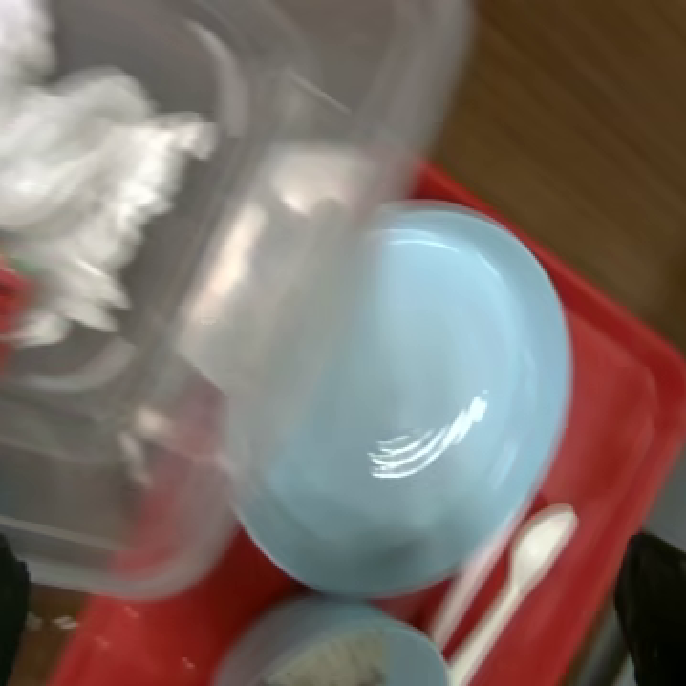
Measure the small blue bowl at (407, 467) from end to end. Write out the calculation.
Physical size ≈ 18.5 cm
Opposite edges: (338, 595), (512, 238)
Size in the image = √((512 − 338)² + (595 − 238)²) = 397 px
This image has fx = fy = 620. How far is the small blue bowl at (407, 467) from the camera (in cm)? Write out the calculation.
Distance = focal length × physical size / size in the image = 620 × 18.5 / 397 = 28.9 cm
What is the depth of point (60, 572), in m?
0.150
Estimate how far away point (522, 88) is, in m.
0.297
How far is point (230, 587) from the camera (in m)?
0.288
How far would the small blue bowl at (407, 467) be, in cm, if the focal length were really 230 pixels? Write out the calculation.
Distance = focal length × physical size / size in the image = 230 × 18.5 / 397 = 10.7 cm
